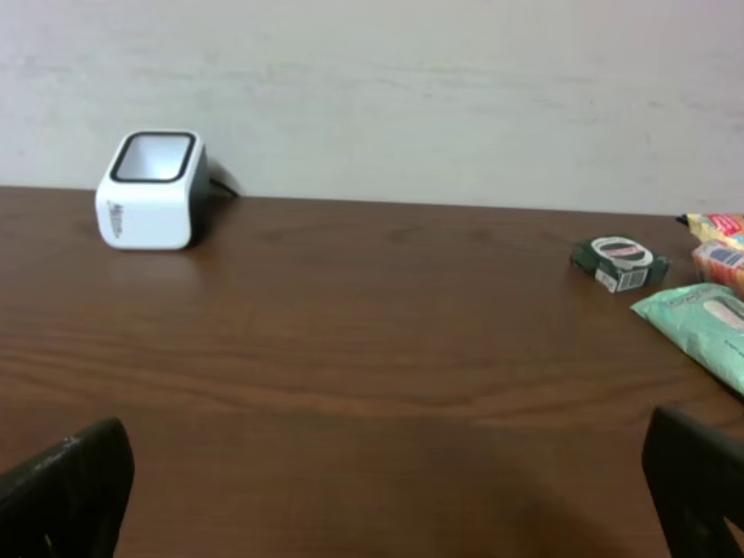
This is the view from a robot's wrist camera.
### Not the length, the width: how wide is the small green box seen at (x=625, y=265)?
7.8 cm.

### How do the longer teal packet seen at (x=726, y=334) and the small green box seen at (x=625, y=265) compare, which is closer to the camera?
The longer teal packet.

